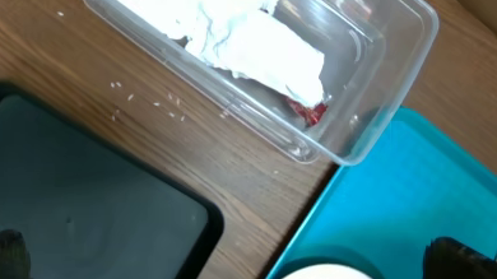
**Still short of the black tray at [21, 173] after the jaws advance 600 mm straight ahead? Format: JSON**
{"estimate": false}

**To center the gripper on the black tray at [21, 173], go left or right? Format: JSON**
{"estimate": "left"}

